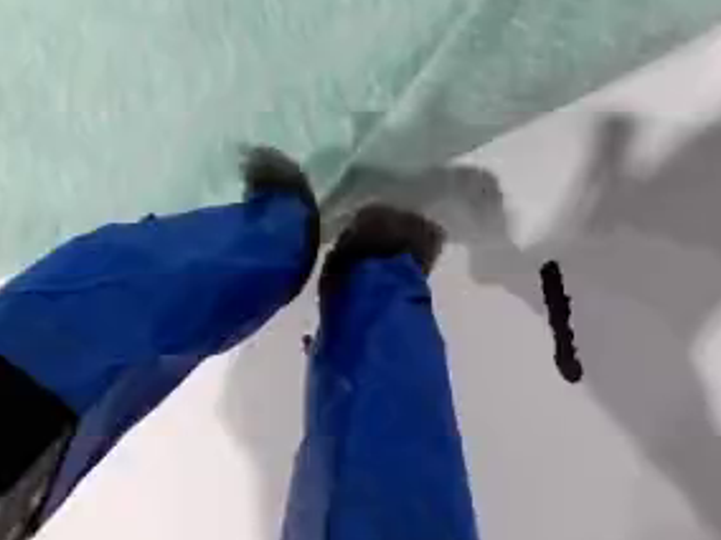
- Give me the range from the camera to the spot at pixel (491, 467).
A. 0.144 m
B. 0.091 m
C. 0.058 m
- A
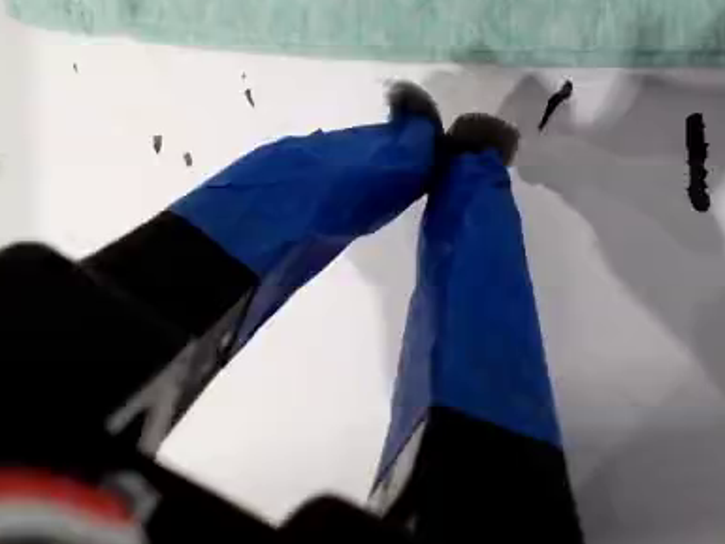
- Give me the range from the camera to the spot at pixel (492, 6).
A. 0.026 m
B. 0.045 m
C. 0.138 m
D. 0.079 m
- C
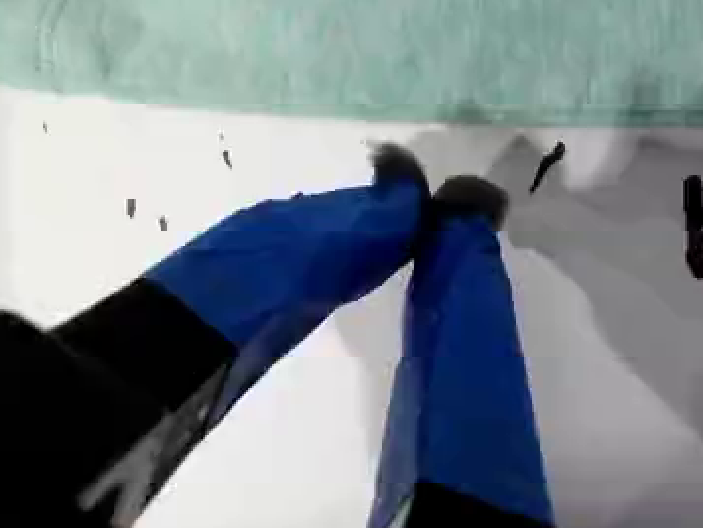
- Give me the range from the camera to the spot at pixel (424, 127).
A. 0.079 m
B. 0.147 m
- B
